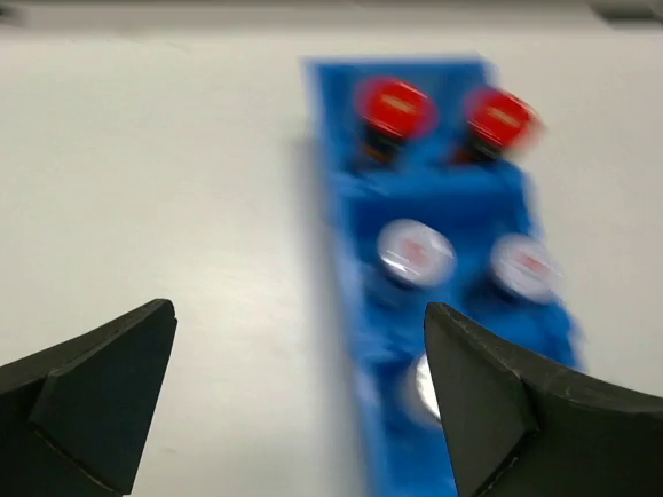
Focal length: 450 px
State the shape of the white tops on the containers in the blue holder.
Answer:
The white tops are round.
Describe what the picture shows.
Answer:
A blurry view past two dark gripper fingers shows a blue holder on a pale surface, containing small containers with red or white tops.
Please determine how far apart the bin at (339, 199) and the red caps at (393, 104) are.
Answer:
approximately 0.107 m
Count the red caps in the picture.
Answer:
There are two red caps.
